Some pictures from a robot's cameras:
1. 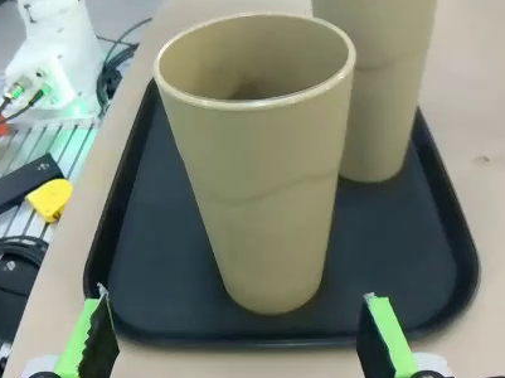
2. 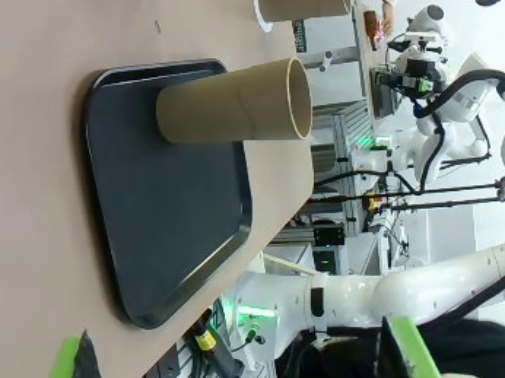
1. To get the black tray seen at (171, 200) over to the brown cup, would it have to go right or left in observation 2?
right
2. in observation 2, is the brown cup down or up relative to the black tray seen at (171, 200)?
up
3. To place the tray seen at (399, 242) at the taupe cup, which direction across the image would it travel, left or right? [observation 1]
left
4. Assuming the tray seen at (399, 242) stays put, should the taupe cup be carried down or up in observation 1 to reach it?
down
